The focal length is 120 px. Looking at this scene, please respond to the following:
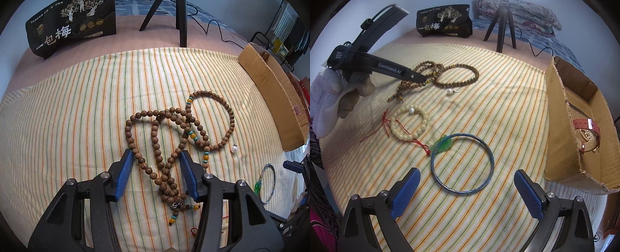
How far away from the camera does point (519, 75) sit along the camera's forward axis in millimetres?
207

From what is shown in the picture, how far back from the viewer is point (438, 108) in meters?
0.165

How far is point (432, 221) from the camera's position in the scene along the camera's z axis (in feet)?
0.325

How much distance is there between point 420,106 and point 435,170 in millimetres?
100

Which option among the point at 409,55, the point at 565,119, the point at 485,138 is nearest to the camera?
the point at 565,119

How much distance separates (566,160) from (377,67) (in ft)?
0.747

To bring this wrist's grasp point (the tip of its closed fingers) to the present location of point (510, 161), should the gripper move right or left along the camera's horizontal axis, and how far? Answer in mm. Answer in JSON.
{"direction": "right", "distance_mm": 52}

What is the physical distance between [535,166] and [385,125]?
0.718ft

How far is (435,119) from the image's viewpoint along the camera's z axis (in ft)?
0.513

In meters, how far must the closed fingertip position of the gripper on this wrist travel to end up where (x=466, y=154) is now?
0.015

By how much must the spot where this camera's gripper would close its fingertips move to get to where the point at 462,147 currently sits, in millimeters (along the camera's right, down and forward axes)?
(-5, -21, 10)

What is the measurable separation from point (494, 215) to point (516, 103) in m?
0.156

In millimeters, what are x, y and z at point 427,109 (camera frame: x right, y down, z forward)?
(-56, -37, 165)

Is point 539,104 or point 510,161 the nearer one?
point 510,161

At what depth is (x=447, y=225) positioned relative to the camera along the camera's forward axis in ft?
0.321

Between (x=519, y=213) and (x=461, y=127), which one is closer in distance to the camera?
(x=519, y=213)

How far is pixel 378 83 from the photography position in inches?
8.15

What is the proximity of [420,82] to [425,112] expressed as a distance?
0.064 meters

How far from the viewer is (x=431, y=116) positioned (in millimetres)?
159

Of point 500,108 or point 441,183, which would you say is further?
point 500,108

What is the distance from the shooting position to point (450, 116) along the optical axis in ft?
0.522

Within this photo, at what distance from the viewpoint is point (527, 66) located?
0.232m

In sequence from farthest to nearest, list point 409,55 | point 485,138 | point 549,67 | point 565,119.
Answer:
point 409,55, point 549,67, point 485,138, point 565,119

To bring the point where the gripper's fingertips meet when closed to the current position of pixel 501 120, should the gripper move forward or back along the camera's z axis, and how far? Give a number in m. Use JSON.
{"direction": "forward", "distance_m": 0.026}

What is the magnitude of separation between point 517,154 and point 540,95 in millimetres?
134

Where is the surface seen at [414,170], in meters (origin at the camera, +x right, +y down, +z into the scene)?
(-0.048, 0.033, 0.102)

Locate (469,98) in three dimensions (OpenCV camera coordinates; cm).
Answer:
(0.7, -5.4, 17.2)
